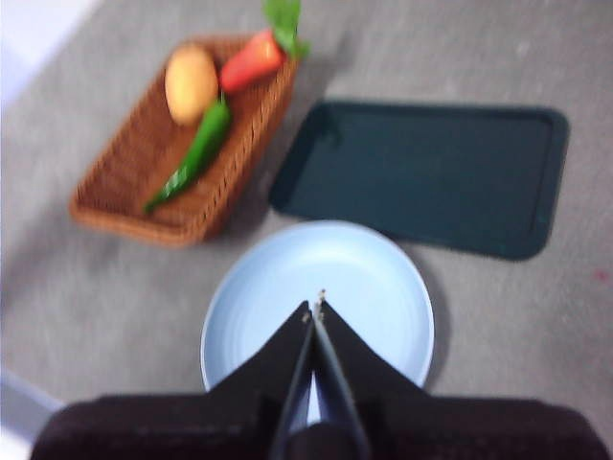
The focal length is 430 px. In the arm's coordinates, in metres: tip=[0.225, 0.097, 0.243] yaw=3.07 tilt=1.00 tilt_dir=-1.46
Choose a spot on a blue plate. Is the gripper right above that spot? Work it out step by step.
Blue plate: at (279, 278)
Where the gripper would land: (397, 437)
Error right in the picture ≈ -0.098 m
Error up in the picture ≈ 0.141 m
Picture right, in the arm's axes = (cos(yaw), sin(yaw)) = (cos(3.07), sin(3.07)) = (-0.997, 0.072)
Picture up, in the arm's axes = (-sin(yaw), cos(yaw)) = (-0.072, -0.997)
Move = error right × picture right + error up × picture up = -0.098 × (-0.997, 0.072) + 0.141 × (-0.072, -0.997) = (0.088, -0.148) m
Target = tip + move = (0.225, 0.097) + (0.088, -0.148) = (0.313, -0.051) m
Distance to move = √(0.088² + (-0.148)²) = 0.172 m
Lined up (within 0.02 m)? 0.172 ≥ 0.02, so no
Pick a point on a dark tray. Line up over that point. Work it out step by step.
Dark tray: at (421, 176)
Where the gripper would land: (397, 437)
Error right in the picture ≈ 0.049 m
Error up in the picture ≈ 0.224 m
Picture right, in the arm's axes = (cos(yaw), sin(yaw)) = (cos(3.07), sin(3.07)) = (-0.997, 0.072)
Picture up, in the arm's axes = (-sin(yaw), cos(yaw)) = (-0.072, -0.997)
Move = error right × picture right + error up × picture up = 0.049 × (-0.997, 0.072) + 0.224 × (-0.072, -0.997) = (-0.065, -0.220) m
Target = tip + move = (0.225, 0.097) + (-0.065, -0.220) = (0.160, -0.123) m
Distance to move = √((-0.065)² + (-0.220)²) = 0.229 m
Lined up to begin with (within 0.02 m)? 0.229 ≥ 0.02, so no
